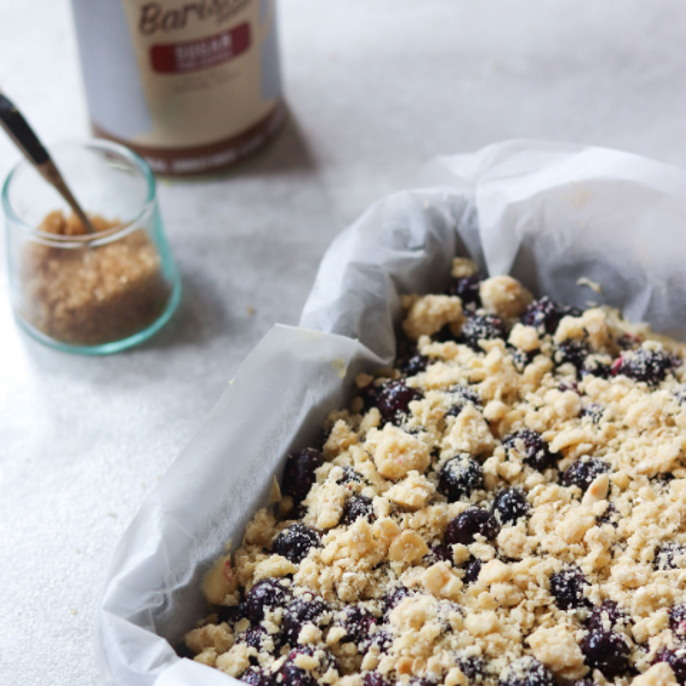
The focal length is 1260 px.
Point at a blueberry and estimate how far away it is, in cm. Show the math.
Location: (643, 366)
Edges: (612, 365), (673, 366)
Apparent span = √((673 − 612)² + (366 − 365)²) = 61 px
Actual span ≈ 2.0 cm
Depth = focal length × actual span / apparent span = 1260 × 2.0 / 61 = 41.3 cm
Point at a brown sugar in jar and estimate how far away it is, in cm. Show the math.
Location: (92, 283)
Edges: (20, 280), (169, 286)
Apparent span = √((169 − 20)² + (286 − 280)²) = 149 px
Actual span ≈ 5.5 cm
Depth = focal length × actual span / apparent span = 1260 × 5.5 / 149 = 46.5 cm
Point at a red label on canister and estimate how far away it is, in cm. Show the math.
Location: (200, 52)
Edges: (152, 65), (249, 39)
Apparent span = √((249 − 152)² + (65 − 39)²) = 100 px
Actual span ≈ 3.9 cm
Depth = focal length × actual span / apparent span = 1260 × 3.9 / 100 = 49.1 cm
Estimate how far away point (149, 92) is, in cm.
49.1
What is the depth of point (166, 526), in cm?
36.9
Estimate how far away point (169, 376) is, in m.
0.47
